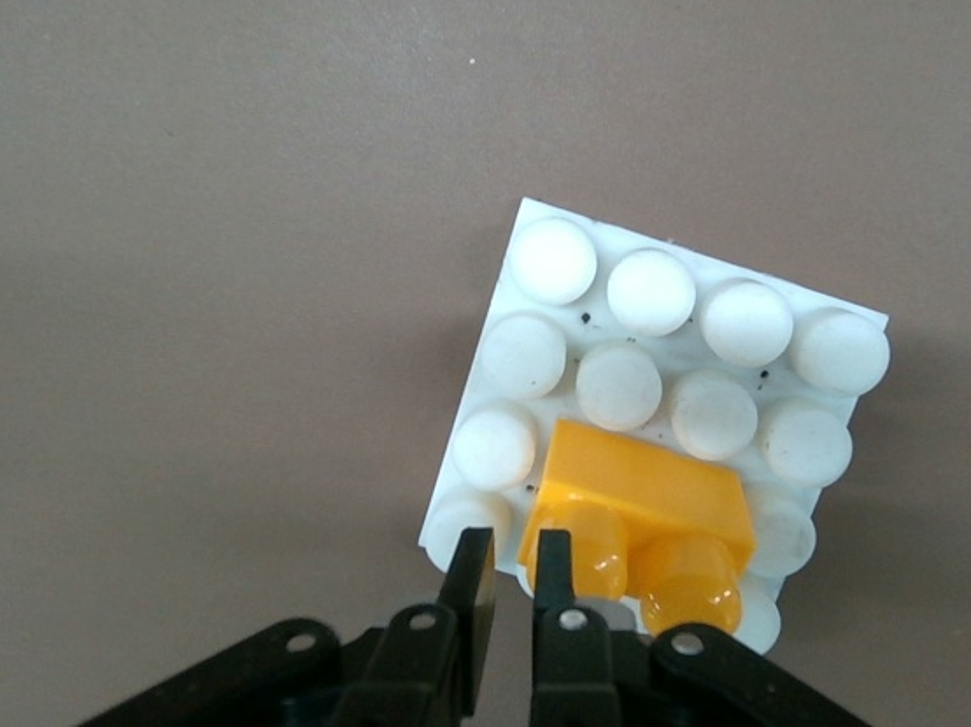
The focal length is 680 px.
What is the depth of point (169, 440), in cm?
24.3
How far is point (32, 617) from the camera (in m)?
0.255
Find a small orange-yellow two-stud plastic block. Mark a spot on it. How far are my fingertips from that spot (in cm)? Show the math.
Where the fingertips would meet: at (514, 571), depth ≈ 16.4 cm
Small orange-yellow two-stud plastic block: at (642, 517), depth ≈ 18.8 cm
Ahead = object depth − fingertip depth = 18.8 − 16.4 = 2.4 cm
Right of the fingertips ≈ 3.4 cm
Down from the fingertips ≈ -0.6 cm
Straight-line distance = √(ahead² + right² + down²) = √(2.4² + 3.4² + (-0.6)²) = 4.2 cm
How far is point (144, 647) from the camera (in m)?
0.256
